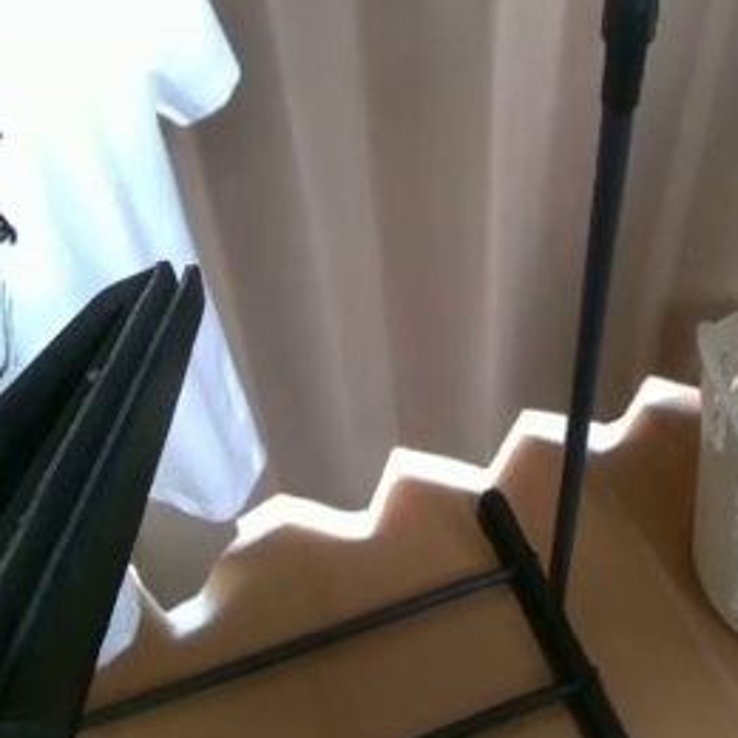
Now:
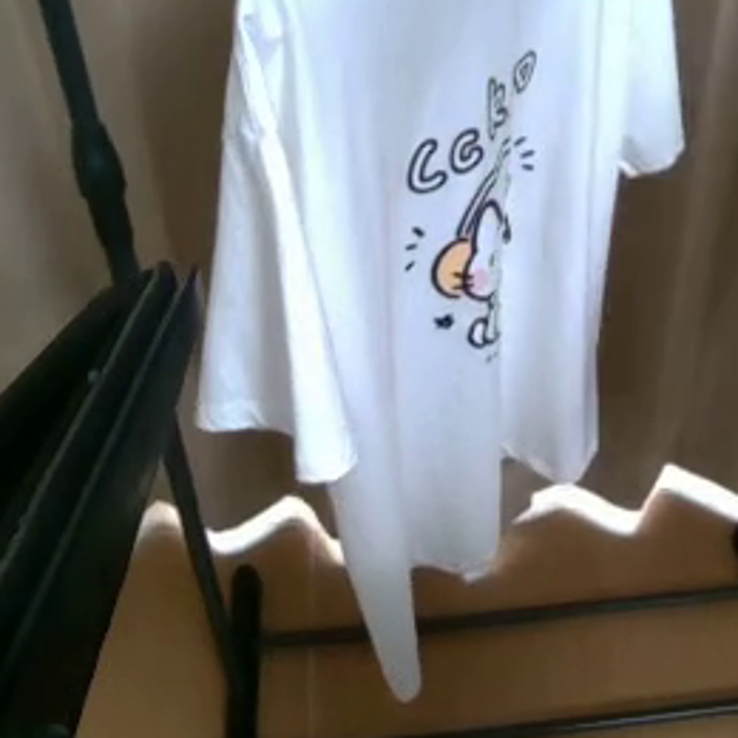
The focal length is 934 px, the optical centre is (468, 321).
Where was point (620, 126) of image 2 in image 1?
[140, 58]
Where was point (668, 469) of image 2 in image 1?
[396, 453]
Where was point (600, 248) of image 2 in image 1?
[161, 227]
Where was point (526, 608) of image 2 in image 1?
[249, 656]
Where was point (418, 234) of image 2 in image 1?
out of view
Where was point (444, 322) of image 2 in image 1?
out of view
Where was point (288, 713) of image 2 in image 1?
out of view
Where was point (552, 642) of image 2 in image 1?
[282, 690]
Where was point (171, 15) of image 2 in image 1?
out of view
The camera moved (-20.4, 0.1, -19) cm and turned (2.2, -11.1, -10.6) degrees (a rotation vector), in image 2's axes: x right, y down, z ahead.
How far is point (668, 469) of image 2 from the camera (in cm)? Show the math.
In image 1: (396, 453)
Lens distortion: small
Corrected for the turn = (396, 453) rotated by (-2.2, 11.1, 10.6) degrees = (550, 491)
Parallax in x = 550 - 668 = -118 px
Pixels from centre = 550 - 468 = 82 px
Depth = (focal length · move right - pixels from centre · move ahead) / parallax = (934 · (-20.4) - 82 · (-19)) / (-118) = (-19053.6 - (-1558)) / (-118) = -17495.6 / (-118) = 148.3 cm
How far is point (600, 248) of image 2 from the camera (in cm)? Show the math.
In image 1: (161, 227)
Lens distortion: small
Corrected for the turn = (161, 227) rotated by (-2.2, 11.1, 10.6) degrees = (370, 230)
Parallax in x = 370 - 600 = -230 px
Pixels from centre = 370 - 468 = -98 px
Depth = (focal length · move right - pixels from centre · move ahead) / parallax = (934 · (-20.4) - (-98) · (-19)) / (-230) = (-19053.6 - 1862) / (-230) = -20915.6 / (-230) = 90.9 cm
